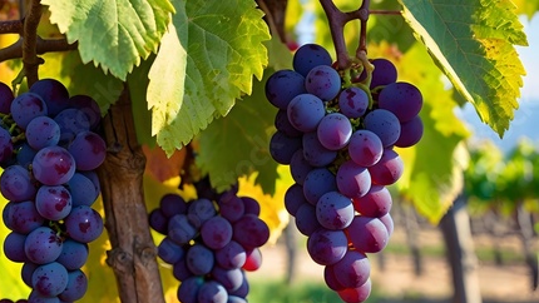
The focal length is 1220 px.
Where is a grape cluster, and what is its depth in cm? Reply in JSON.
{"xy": [341, 157], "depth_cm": 64.4}
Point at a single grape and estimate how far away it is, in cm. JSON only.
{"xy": [326, 246], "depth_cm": 63.7}
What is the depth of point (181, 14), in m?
0.607
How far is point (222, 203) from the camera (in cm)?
77.2
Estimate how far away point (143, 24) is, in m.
0.560
